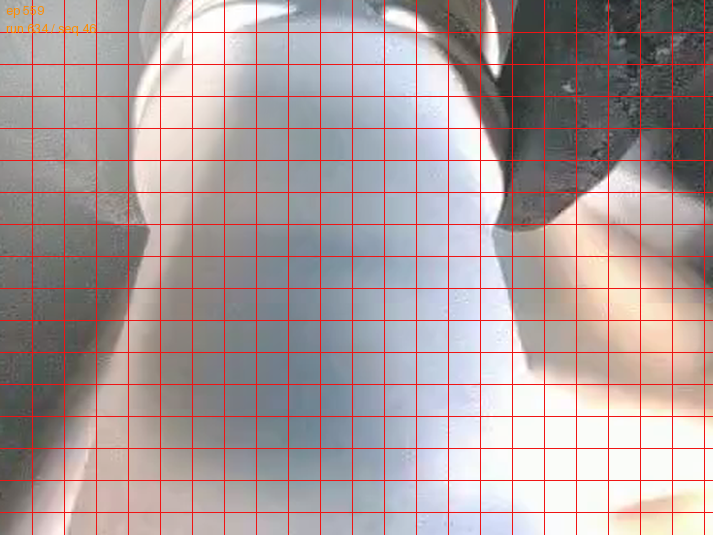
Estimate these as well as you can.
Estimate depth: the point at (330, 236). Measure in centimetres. 6.0 centimeters
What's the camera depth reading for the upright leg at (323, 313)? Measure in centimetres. 5.5 centimeters
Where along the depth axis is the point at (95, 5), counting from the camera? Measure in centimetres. 7.4 centimeters
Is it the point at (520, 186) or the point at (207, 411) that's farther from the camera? the point at (520, 186)
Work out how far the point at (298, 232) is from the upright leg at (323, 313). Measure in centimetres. 0.9 centimeters
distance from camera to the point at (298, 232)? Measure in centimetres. 6.0 centimeters
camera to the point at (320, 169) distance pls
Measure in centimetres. 6.5 centimeters
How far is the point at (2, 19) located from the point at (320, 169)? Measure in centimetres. 3.3 centimeters
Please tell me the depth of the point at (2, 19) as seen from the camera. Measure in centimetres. 6.2 centimeters
